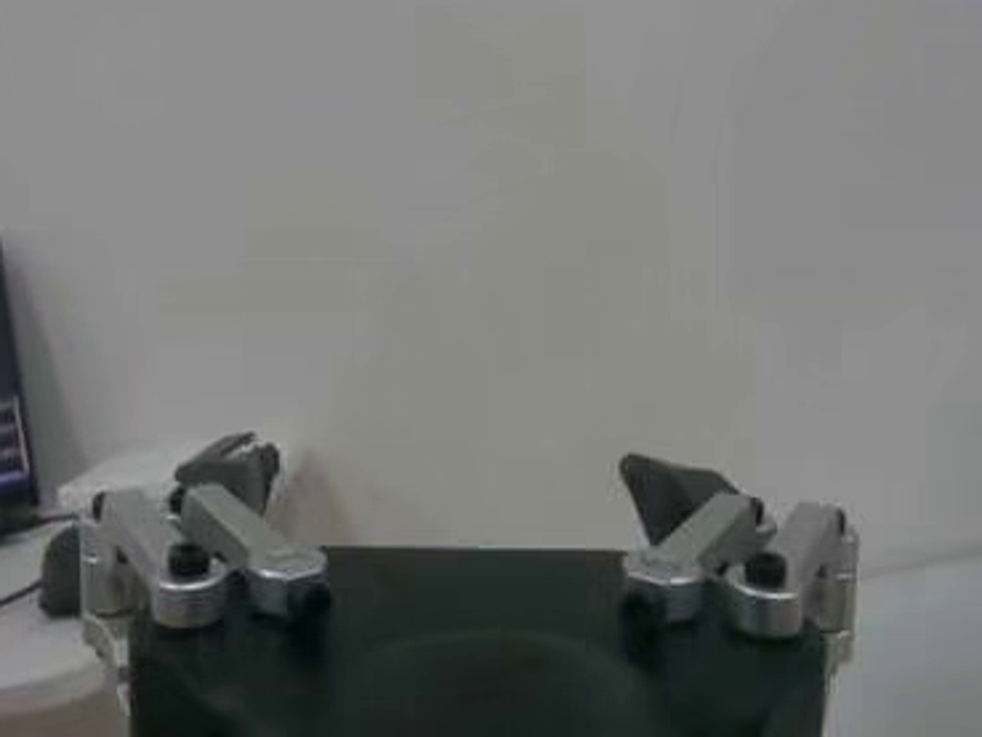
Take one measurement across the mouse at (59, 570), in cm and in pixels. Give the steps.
Actual size ≈ 5.0 cm
Endpoints: (59, 533), (59, 615)
Size in the image = 615 - 533 = 82 px
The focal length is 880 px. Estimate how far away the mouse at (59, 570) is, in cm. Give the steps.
Depth = focal length * actual size / size in the image = 880 * 5.0 / 82 = 53.7 cm
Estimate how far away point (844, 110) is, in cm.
66.2
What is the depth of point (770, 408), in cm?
69.4
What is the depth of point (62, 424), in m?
0.836
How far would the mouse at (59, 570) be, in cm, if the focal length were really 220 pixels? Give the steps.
Depth = focal length * actual size / size in the image = 220 * 5.0 / 82 = 13.4 cm
